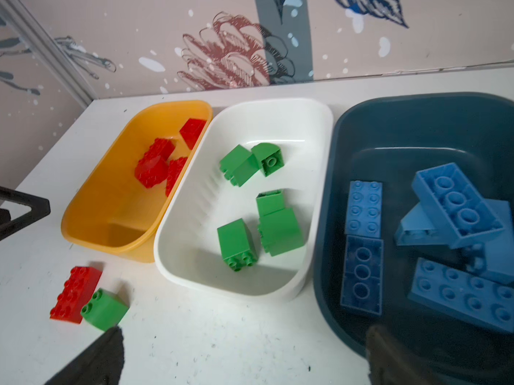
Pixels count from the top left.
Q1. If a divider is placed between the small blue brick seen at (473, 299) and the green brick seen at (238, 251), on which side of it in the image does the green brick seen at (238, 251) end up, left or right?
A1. left

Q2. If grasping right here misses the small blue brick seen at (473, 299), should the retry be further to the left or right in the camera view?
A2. right

